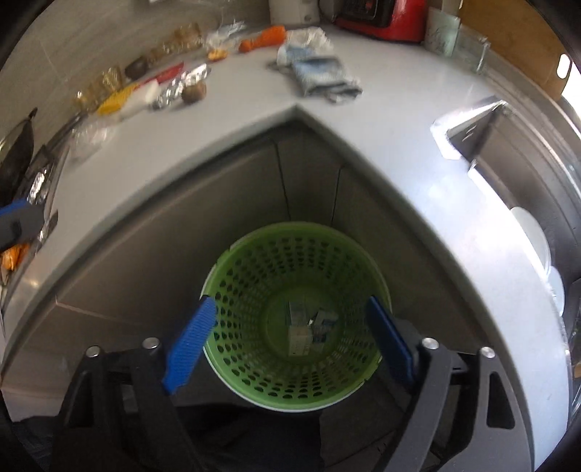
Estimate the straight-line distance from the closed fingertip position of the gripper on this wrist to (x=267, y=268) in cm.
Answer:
29.7

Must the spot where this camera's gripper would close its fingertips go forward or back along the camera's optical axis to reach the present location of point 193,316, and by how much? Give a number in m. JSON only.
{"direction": "back", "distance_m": 0.042}

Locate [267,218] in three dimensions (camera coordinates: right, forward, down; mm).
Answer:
(-41, 394, -38)

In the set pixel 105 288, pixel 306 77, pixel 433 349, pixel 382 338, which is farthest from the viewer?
pixel 105 288

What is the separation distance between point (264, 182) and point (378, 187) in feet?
0.59

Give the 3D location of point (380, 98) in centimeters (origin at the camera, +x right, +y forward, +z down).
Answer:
(11.0, 21.8, -17.3)

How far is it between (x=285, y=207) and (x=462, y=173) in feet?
0.97

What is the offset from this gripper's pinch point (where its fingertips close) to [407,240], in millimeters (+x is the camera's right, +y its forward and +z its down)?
(114, 69, -35)

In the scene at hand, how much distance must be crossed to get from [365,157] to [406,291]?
0.565ft

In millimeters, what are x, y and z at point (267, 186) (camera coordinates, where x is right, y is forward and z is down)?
(-34, 327, -79)

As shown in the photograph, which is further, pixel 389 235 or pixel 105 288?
pixel 105 288

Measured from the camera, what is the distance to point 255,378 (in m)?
0.30

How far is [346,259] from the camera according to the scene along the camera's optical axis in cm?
33.7

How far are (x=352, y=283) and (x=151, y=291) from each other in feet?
1.18

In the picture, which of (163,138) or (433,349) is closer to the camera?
(433,349)

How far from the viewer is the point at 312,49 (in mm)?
298

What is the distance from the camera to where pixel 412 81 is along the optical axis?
242 mm

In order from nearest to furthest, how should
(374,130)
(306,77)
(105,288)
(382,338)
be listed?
(382,338)
(374,130)
(306,77)
(105,288)

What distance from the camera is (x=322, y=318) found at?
493 millimetres

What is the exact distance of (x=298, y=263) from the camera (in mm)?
432

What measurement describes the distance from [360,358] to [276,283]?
0.26 metres

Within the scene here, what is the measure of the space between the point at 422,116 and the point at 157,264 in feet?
1.38

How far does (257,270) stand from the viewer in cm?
40.5

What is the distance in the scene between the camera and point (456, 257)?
5.27 inches

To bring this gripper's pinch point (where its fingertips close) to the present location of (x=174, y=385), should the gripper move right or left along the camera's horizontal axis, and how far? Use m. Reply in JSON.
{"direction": "left", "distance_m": 0.041}

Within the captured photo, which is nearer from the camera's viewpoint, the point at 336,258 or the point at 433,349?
the point at 433,349

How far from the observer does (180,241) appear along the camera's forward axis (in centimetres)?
30.1
